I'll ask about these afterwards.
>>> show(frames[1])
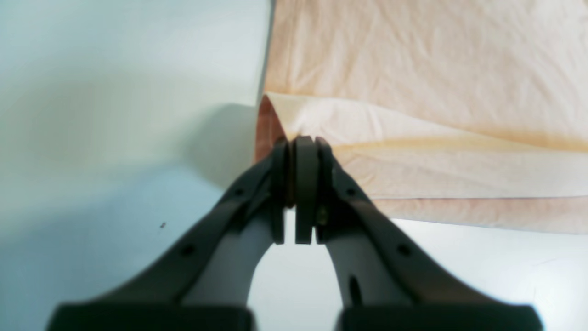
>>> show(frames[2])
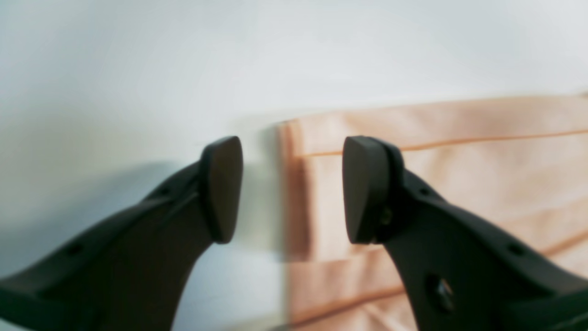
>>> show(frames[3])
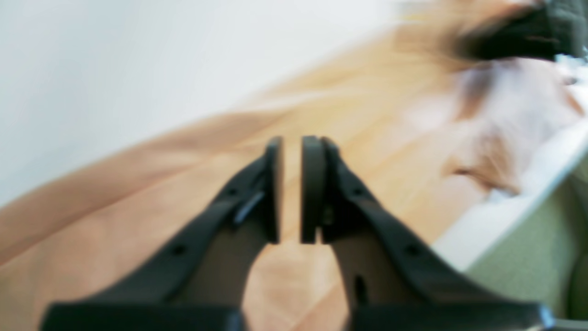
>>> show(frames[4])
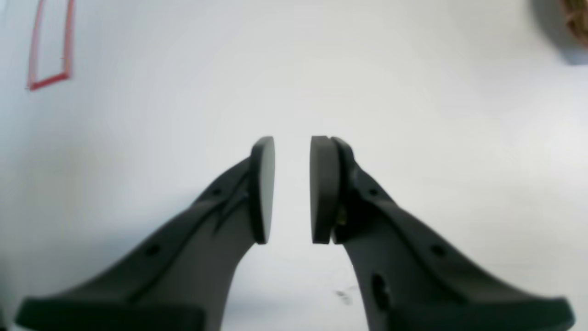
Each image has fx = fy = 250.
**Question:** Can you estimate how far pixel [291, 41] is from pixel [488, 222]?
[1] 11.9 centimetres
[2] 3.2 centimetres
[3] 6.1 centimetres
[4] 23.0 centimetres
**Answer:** 4

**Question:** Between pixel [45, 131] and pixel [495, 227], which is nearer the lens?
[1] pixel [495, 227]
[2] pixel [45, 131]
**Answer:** 1

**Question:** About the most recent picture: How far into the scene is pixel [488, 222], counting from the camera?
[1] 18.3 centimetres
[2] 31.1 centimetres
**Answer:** 1

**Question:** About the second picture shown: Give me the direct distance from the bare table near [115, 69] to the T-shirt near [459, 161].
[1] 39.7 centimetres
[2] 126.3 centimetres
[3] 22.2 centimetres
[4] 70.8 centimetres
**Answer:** 3

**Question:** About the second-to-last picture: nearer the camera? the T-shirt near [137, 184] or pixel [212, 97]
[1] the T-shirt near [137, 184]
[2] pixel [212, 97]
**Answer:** 1

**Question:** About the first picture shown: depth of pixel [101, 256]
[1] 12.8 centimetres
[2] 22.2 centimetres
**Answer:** 1

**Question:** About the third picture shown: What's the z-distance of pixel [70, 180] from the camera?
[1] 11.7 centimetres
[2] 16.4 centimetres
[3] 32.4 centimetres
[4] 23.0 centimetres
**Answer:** 2

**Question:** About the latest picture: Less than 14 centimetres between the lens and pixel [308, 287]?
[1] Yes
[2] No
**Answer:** 2

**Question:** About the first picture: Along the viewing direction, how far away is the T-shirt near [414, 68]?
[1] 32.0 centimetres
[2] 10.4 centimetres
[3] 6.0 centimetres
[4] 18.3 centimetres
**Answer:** 4

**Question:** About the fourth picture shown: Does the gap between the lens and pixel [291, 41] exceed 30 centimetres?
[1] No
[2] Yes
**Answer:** 1

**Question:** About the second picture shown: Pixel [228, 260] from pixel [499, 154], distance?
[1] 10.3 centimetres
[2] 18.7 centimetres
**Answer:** 2

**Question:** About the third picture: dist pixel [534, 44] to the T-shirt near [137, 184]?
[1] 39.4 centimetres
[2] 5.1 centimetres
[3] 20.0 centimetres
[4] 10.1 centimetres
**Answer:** 1

